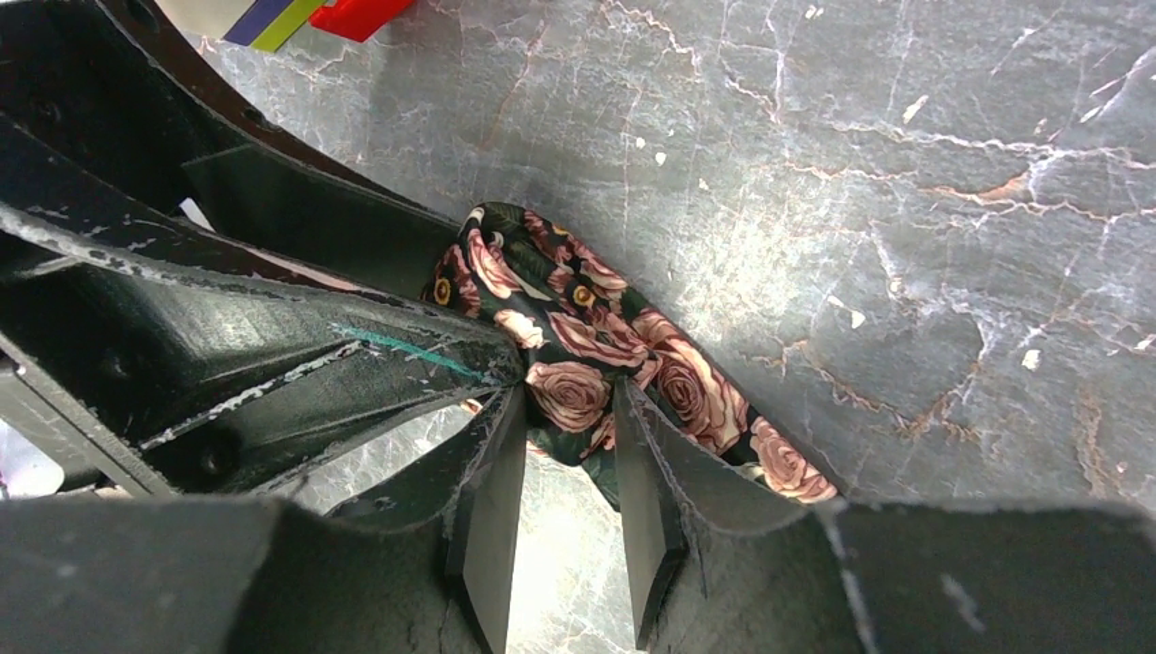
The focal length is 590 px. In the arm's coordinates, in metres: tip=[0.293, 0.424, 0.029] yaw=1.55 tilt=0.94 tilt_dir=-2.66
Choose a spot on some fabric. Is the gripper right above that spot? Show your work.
Fabric: pixel (520, 275)
Where the gripper would land: (568, 395)
Gap right in the picture ≈ -0.006 m
Gap up in the picture ≈ 0.031 m
Picture right, in the arm's axes = (cos(yaw), sin(yaw)) = (cos(1.55), sin(1.55)) = (0.021, 1.000)
Picture up, in the arm's axes = (-sin(yaw), cos(yaw)) = (-1.000, 0.021)
Move = gap right * picture right + gap up * picture up = -0.006 * (0.021, 1.000) + 0.031 * (-1.000, 0.021) = (-0.031, -0.005) m
Target = tip + move = (0.293, 0.424) + (-0.031, -0.005) = (0.262, 0.419) m
Length of the move = sqrt((-0.031)^2 + (-0.005)^2) = 0.031 m
Lined up (within 0.02 m)? 0.031 >= 0.02, so no
